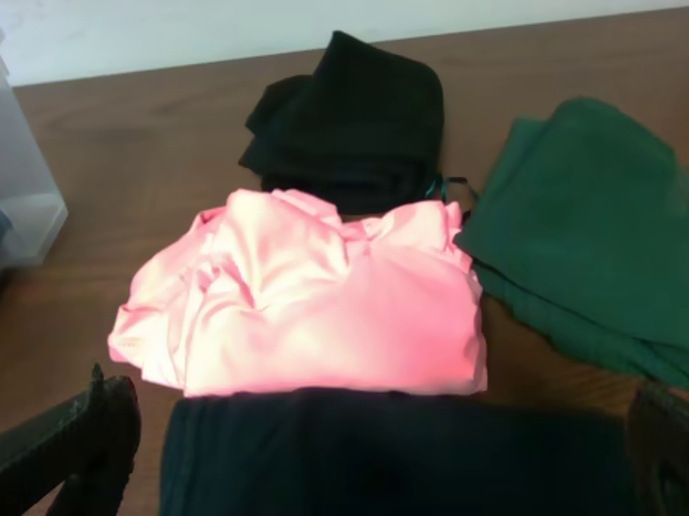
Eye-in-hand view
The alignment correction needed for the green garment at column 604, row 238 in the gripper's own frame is 10.7 centimetres to the right and 2.8 centimetres down.
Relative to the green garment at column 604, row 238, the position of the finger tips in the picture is lower.
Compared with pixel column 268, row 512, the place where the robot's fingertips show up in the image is higher.
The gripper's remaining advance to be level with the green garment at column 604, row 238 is 14.6 centimetres.
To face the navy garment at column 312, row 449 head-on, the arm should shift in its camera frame down.
